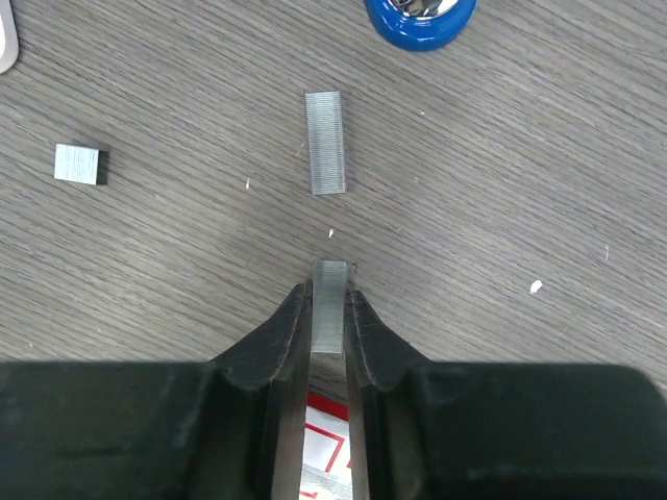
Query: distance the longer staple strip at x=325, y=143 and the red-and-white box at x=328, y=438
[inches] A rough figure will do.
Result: 4 inches.
